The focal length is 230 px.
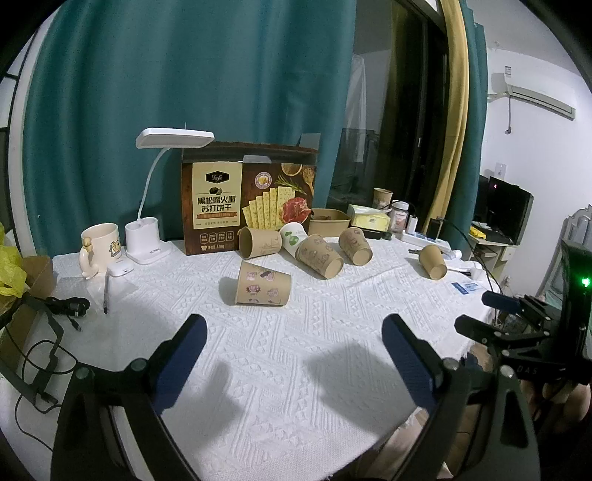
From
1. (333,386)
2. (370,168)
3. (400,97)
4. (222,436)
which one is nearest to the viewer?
(222,436)

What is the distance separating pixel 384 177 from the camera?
1311 millimetres

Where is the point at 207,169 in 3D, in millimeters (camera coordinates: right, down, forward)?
(-181, -175, 436)

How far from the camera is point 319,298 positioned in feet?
1.376

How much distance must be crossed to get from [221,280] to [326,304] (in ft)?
0.680

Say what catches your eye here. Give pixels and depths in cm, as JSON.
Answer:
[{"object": "lone plain cup", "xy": [432, 262], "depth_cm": 50.5}, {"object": "white cup", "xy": [294, 237], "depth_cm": 53.0}, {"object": "cracker box", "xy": [249, 198], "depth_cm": 50.9}, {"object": "sticker cup", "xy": [263, 284], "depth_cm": 34.9}]

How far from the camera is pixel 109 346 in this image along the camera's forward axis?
8.89 inches

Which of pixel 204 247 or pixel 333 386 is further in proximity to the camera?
pixel 204 247

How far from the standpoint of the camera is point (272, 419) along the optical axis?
0.656 ft

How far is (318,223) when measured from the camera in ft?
2.144

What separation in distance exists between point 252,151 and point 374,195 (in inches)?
20.28

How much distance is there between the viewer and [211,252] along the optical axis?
521 millimetres

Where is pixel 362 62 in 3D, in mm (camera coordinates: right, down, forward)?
(503, -1378, 1163)

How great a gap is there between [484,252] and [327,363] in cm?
142.7

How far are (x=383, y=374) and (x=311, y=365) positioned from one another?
0.338 ft

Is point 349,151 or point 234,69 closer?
point 234,69

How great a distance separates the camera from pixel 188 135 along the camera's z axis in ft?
1.042

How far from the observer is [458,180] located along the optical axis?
3.124ft
